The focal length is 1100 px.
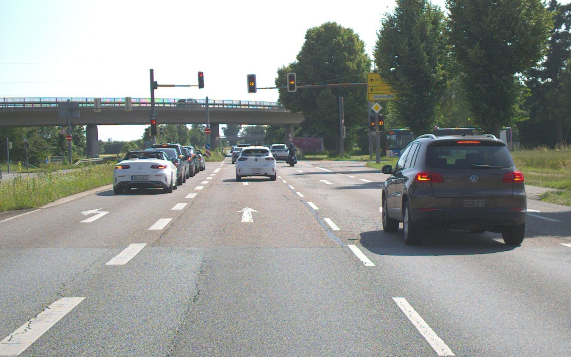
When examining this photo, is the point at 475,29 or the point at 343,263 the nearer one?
the point at 343,263

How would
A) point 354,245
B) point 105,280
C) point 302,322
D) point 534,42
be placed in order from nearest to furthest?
1. point 302,322
2. point 105,280
3. point 354,245
4. point 534,42

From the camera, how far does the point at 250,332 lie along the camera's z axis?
9.09 m

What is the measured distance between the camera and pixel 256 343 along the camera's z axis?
8738 millimetres

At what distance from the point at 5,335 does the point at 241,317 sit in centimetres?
214

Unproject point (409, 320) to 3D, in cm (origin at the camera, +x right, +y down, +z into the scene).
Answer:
(112, 127, 992)

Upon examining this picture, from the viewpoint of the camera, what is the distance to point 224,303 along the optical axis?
420 inches

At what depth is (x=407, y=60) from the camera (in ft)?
212

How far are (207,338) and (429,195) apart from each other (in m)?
7.34

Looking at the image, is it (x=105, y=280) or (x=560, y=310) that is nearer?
(x=560, y=310)

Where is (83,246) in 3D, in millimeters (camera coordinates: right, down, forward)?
(-3120, 1040, 16951)

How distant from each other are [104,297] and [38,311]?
3.22ft

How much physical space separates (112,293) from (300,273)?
2738mm

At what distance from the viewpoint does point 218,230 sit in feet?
65.6

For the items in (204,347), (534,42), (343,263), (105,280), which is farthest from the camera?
(534,42)

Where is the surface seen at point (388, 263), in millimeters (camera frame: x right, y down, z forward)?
(1349, 1109, 14439)

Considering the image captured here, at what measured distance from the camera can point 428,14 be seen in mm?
65805

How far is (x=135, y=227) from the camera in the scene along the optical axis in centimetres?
2071

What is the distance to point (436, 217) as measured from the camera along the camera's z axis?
50.0 ft

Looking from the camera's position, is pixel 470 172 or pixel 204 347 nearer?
pixel 204 347

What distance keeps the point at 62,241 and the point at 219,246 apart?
8.83ft

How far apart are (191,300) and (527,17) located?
120 ft

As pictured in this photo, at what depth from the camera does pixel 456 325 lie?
9.53m
